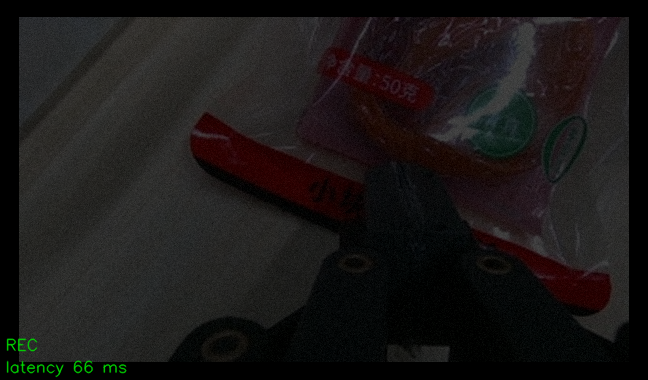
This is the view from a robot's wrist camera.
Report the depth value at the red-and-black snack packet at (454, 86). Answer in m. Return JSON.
{"value_m": 0.095}
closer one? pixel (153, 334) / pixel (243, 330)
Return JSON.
{"value": "pixel (243, 330)"}
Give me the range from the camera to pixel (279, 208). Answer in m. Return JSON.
{"value_m": 0.114}
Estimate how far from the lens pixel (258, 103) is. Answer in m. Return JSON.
{"value_m": 0.121}
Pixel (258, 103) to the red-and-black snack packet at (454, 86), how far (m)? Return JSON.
{"value_m": 0.056}
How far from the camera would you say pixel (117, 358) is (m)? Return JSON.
{"value_m": 0.102}
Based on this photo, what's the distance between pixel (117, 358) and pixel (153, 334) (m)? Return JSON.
{"value_m": 0.009}
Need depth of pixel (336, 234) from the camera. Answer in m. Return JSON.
{"value_m": 0.108}
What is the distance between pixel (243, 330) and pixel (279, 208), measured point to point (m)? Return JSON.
{"value_m": 0.057}
